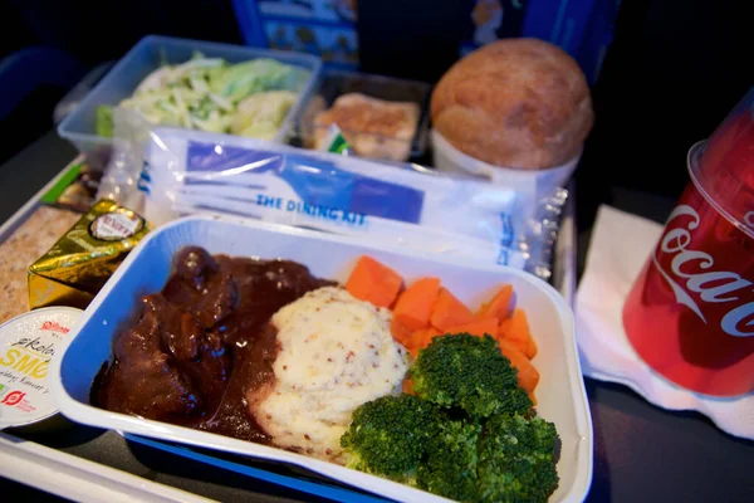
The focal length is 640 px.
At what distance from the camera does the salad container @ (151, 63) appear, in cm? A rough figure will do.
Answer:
37
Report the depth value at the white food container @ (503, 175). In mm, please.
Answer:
284
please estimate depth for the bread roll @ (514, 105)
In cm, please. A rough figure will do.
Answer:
28
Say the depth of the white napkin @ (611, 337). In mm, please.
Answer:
271
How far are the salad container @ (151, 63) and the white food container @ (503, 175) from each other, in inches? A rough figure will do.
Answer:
9
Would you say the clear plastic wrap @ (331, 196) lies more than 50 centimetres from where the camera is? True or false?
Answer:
false
